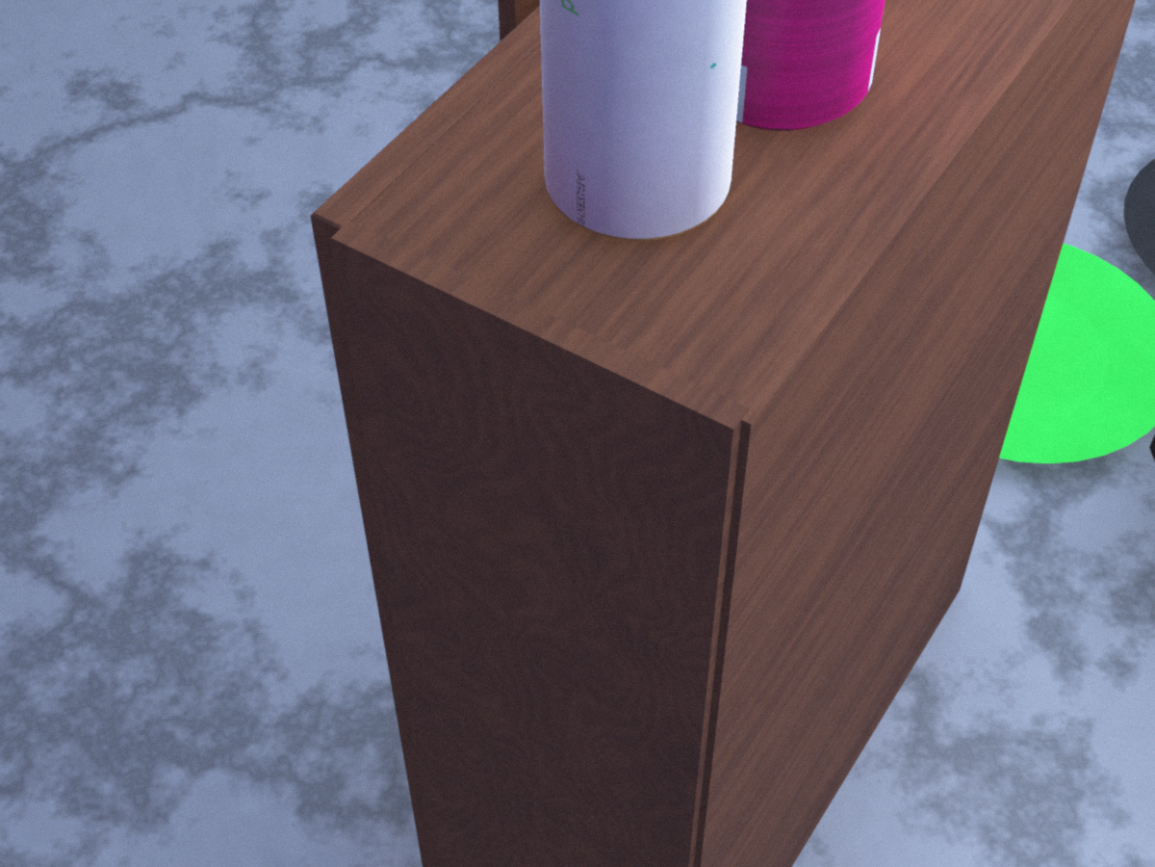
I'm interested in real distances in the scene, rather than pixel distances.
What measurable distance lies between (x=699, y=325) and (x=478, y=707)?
0.29 metres

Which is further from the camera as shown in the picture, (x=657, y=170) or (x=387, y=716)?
(x=387, y=716)

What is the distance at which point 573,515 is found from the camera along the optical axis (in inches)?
24.19

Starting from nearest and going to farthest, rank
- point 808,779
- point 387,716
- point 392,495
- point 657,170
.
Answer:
1. point 657,170
2. point 392,495
3. point 808,779
4. point 387,716

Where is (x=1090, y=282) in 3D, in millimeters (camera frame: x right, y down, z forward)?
(407, -119, 1327)

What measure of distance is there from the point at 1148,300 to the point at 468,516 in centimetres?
82.6

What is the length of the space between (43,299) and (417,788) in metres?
0.62

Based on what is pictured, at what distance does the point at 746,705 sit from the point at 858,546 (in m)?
0.11

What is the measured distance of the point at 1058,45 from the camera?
2.228 ft

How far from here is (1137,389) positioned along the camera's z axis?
49.42 inches

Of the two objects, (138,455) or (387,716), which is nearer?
(387,716)

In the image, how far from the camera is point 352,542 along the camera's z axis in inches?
46.53

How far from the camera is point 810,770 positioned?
0.93m

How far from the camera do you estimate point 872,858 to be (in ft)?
3.37

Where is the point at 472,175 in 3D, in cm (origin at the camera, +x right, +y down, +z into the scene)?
(-3.8, -9.3, 60.3)

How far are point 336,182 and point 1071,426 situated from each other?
63.5 centimetres

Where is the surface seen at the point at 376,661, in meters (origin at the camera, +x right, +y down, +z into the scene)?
(-0.134, 0.152, 1.119)

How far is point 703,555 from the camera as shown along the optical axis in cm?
58.3

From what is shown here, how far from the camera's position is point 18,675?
1.11 m

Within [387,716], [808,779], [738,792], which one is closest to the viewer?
[738,792]

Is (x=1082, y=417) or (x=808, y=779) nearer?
(x=808, y=779)

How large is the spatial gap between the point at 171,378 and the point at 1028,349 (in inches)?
25.80

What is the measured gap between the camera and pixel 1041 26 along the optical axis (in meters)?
0.66
